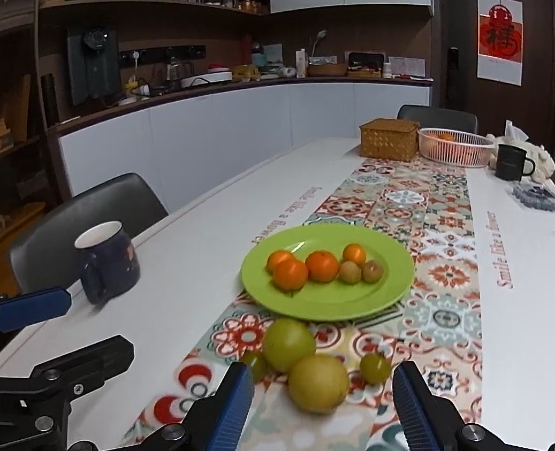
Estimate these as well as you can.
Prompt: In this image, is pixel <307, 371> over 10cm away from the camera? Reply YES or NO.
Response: YES

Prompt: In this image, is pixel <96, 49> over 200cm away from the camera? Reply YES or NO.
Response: NO

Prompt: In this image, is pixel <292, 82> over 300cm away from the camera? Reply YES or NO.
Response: NO

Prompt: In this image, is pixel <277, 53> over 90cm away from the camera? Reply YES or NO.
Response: YES

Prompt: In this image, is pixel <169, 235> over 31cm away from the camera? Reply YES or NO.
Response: YES

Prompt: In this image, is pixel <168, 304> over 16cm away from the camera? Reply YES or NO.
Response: YES

